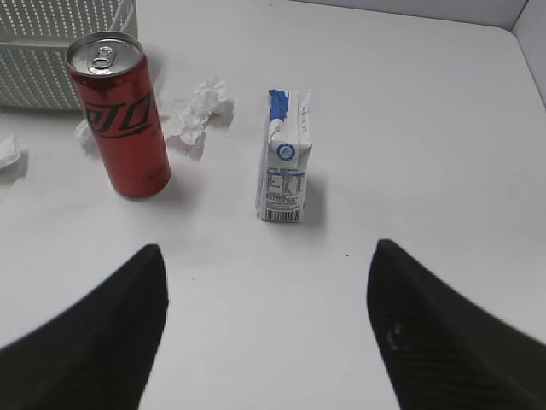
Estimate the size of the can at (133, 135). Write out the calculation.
Physical size ~ 14.5 cm
Opposite edges: (95, 33), (155, 192)
Apparent size = sqrt((155 - 95)**2 + (192 - 33)**2) = 170 px
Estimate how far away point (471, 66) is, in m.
0.57
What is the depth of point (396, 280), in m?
0.10
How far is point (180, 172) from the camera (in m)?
0.42
